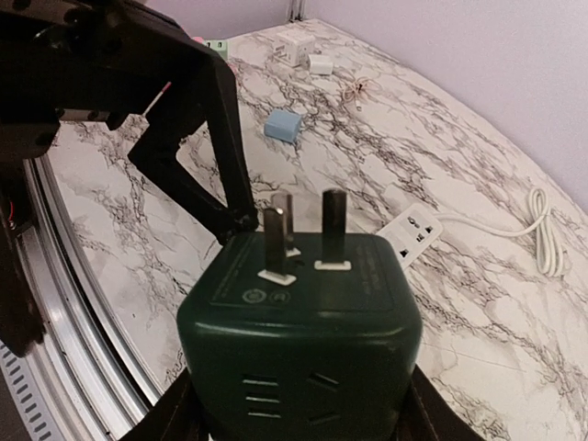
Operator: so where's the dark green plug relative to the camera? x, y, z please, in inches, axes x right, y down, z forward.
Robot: (0.1, 1.0, 2.4)
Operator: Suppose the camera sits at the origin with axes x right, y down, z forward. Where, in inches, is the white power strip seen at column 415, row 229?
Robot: (5.6, 0.5, 13.1)
